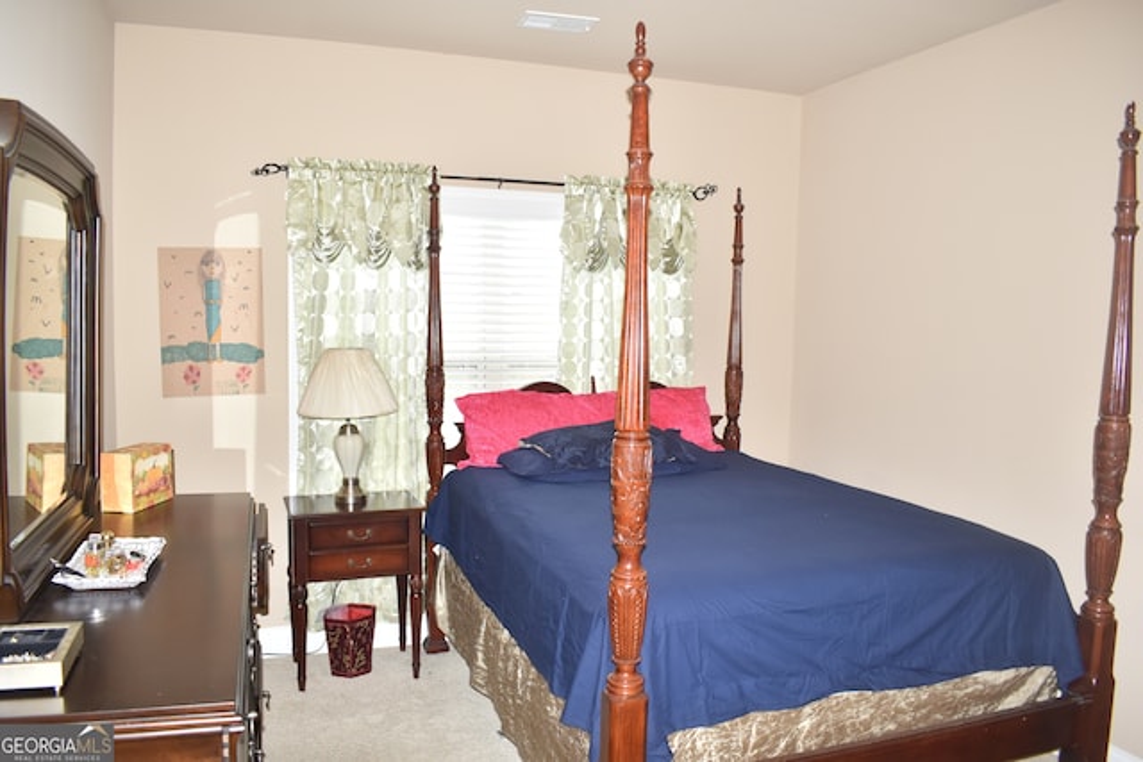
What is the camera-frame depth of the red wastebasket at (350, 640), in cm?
346.1
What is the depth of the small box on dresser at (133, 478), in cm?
236.3
